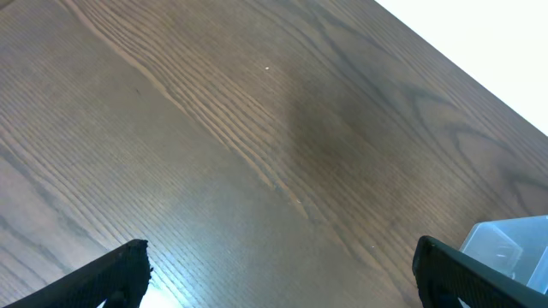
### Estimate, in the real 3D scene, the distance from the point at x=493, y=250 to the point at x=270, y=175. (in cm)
Approximately 33.3cm.

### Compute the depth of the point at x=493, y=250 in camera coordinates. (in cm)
Somewhere near 38.8cm.

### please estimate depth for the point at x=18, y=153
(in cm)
34.3cm or so.

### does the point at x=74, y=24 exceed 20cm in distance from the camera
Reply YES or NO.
YES

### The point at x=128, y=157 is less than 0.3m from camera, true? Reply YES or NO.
NO

